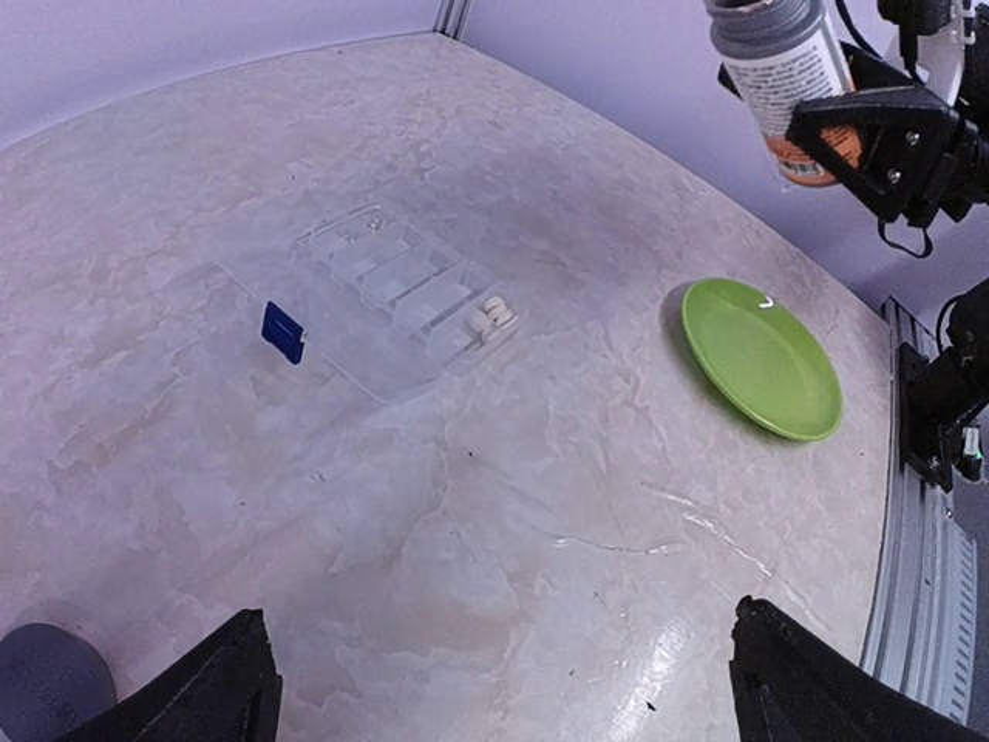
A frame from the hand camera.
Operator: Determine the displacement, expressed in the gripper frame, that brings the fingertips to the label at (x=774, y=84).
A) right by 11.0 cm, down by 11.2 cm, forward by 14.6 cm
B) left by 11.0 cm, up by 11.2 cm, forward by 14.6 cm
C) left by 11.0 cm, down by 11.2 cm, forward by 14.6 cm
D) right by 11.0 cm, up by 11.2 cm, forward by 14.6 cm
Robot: D) right by 11.0 cm, up by 11.2 cm, forward by 14.6 cm
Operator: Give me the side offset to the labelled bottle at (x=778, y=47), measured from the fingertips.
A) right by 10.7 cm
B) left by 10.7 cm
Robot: A) right by 10.7 cm
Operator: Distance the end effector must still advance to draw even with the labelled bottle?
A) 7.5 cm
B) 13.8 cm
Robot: B) 13.8 cm
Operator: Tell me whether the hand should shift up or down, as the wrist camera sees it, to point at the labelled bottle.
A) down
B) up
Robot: B) up
